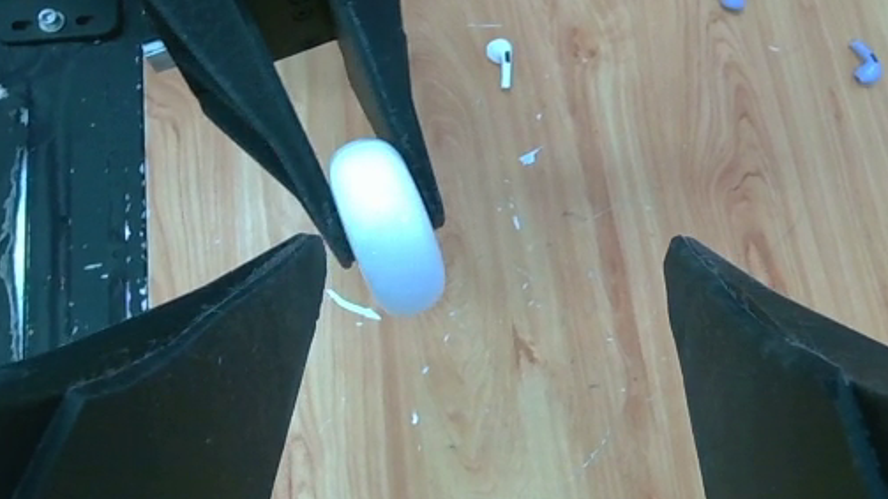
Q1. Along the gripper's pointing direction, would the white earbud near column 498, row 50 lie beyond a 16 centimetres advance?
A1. Yes

